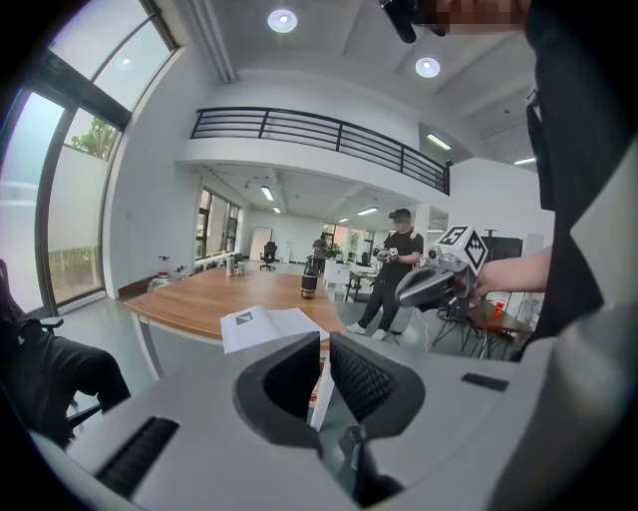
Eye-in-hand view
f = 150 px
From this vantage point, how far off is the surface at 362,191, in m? Approx. 3.65 m.
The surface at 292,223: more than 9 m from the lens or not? Nope.
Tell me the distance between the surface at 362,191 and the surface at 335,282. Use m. Approx. 2.74 m.
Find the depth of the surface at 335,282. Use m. Approx. 4.57 m.
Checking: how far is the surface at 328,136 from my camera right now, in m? Approx. 2.58 m.
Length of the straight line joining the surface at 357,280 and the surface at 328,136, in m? Approx. 3.01 m.
